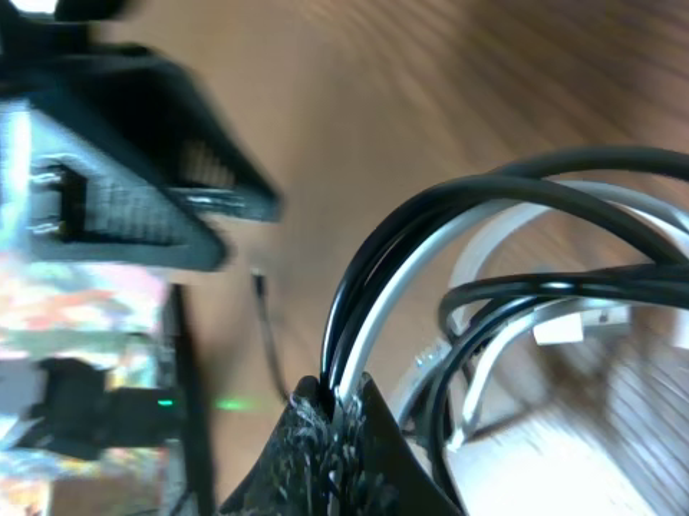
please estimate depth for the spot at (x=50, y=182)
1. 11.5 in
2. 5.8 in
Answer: 2.
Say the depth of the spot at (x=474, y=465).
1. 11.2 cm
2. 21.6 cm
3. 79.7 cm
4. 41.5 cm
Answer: 2.
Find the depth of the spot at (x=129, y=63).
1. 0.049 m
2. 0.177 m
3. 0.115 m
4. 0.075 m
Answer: 2.
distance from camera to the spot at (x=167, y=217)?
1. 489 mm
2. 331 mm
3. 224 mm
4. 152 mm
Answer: 4.
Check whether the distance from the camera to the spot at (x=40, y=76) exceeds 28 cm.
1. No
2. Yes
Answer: 1.
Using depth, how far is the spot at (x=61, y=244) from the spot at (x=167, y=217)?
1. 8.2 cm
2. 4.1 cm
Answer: 2.
